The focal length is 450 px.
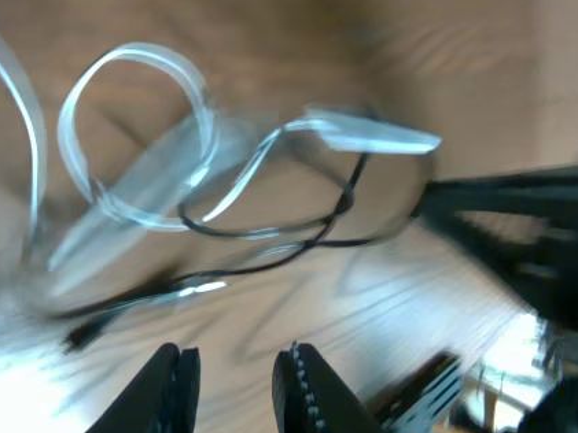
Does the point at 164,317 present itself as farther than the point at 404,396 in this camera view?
No

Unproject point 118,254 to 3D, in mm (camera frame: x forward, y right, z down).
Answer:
(302, -120, 27)

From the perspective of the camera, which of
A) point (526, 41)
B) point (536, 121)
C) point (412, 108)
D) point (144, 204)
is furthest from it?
point (536, 121)

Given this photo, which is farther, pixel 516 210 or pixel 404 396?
pixel 404 396

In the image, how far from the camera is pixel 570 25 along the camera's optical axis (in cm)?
77.3

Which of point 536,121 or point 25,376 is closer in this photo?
point 25,376

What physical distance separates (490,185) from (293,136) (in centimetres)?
21.3

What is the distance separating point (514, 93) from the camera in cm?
76.4

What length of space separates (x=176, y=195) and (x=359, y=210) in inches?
9.00

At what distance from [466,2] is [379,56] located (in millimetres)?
222

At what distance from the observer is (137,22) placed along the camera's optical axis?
0.297m

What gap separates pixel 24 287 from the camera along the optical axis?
259 millimetres

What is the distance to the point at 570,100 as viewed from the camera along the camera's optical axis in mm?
803

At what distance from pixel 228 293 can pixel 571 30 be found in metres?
0.745

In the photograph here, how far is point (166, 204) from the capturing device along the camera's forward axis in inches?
12.84

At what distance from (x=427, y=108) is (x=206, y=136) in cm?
33.9

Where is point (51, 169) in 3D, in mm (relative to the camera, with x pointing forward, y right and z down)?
(265, -149, -30)

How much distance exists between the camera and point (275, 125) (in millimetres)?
397

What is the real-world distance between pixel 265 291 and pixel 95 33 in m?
0.251

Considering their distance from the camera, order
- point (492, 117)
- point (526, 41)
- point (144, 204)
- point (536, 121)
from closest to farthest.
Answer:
point (144, 204) → point (492, 117) → point (526, 41) → point (536, 121)

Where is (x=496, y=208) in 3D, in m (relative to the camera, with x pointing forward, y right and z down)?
(0.229, 0.100, -0.004)

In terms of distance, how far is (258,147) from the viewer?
0.385 metres

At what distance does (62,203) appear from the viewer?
271mm
